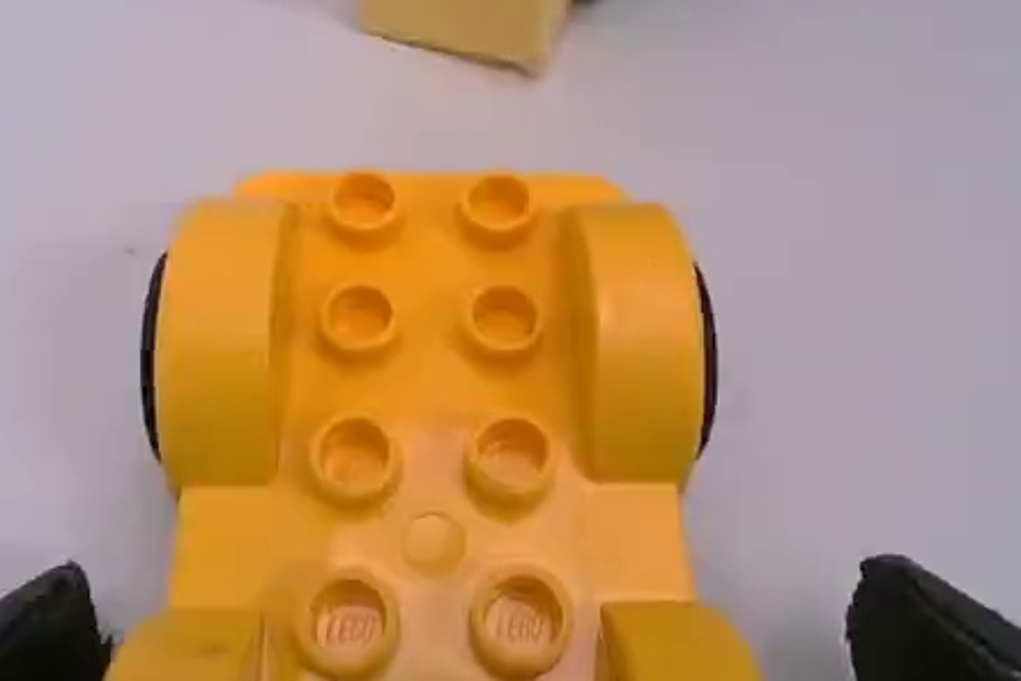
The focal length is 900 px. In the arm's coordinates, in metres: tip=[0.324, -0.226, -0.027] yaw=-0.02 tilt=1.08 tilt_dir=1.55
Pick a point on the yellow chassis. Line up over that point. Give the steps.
Yellow chassis: pixel (435, 461)
Spot straight below the gripper: (479, 610)
Error right in the image: about -0.005 m
Error up in the image: about 0.012 m
Image right, in the arm's axes = (cos(yaw), sin(yaw)) = (cos(-0.02), sin(-0.02)) = (1.000, -0.020)
Image up, in the arm's axes = (-sin(yaw), cos(yaw)) = (0.020, 1.000)
Move = error right * image right + error up * image up = -0.005 * (1.000, -0.020) + 0.012 * (0.020, 1.000) = (-0.005, 0.012) m
Target = tip + move = (0.324, -0.226) + (-0.005, 0.012) = (0.319, -0.214) m
Distance to move = sqrt((-0.005)^2 + 0.012^2) = 0.013 m
Lined up before moving (within 0.02 m)? 0.013 < 0.02, so yes
